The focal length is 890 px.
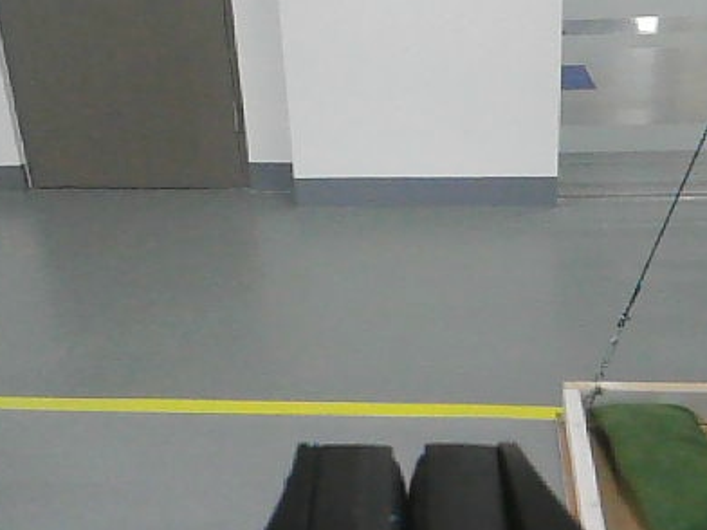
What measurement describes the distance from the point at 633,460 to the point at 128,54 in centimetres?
264.3

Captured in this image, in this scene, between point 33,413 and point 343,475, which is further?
point 33,413

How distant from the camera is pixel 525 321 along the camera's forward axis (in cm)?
231.1

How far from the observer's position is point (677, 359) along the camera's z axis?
82.30 inches

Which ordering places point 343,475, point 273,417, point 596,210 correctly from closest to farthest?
point 343,475
point 273,417
point 596,210

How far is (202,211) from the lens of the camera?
11.065 feet

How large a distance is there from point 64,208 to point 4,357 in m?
1.29

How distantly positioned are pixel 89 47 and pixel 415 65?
131.2 cm

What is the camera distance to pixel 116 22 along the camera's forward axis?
3471 mm

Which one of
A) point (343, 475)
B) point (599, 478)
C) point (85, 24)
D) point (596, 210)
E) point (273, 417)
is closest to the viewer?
point (343, 475)

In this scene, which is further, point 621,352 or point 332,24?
point 332,24

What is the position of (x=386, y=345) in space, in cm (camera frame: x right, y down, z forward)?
(8.4, 20.2, 223.3)

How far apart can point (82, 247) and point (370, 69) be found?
1158mm

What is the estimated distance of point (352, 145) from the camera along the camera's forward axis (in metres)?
3.23

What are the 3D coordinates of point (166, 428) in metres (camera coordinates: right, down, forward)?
(-0.399, 0.351, 1.942)

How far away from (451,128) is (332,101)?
0.43 metres

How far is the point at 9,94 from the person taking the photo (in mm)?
3636

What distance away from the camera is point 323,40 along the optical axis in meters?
3.12

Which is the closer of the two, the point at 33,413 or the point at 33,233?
the point at 33,413

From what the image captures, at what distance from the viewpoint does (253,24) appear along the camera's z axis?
11.107 feet

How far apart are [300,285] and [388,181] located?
0.78 meters

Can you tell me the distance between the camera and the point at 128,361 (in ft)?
7.38

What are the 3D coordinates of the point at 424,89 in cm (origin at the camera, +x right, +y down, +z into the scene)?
(25.0, -61.6, 311.3)
